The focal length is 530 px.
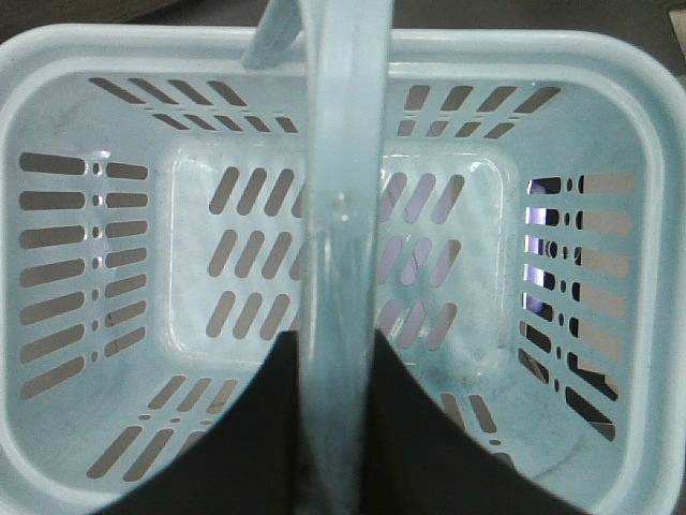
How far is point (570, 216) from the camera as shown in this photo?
0.255 meters

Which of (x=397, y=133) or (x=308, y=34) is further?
(x=397, y=133)

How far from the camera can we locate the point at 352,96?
3.40 inches

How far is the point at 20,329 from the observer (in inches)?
9.12

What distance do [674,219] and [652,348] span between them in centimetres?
4.8

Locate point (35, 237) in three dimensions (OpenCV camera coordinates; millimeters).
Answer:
(-132, 1, 242)

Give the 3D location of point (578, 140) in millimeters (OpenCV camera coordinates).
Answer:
(108, -42, 231)

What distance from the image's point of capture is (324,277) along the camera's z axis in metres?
0.089

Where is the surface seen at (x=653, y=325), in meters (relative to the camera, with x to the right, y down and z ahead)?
(0.118, 0.033, 0.194)

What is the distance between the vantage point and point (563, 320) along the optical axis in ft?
0.883

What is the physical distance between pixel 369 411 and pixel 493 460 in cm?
2.6

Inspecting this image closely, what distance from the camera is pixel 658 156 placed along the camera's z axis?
190mm

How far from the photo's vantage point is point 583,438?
22.6 centimetres

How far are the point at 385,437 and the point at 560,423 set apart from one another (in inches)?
7.87

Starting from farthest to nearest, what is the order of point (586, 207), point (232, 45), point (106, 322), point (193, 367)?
point (193, 367)
point (106, 322)
point (586, 207)
point (232, 45)

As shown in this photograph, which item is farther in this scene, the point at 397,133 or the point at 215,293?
the point at 215,293

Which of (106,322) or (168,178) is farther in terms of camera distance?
(168,178)

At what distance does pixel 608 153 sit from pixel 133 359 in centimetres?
26.9

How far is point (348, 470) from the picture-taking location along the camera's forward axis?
9.4 centimetres

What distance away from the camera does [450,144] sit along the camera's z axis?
0.319m

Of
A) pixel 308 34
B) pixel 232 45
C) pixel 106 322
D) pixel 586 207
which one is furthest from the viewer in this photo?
pixel 106 322

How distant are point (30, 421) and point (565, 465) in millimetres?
228

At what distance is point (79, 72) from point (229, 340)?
189mm
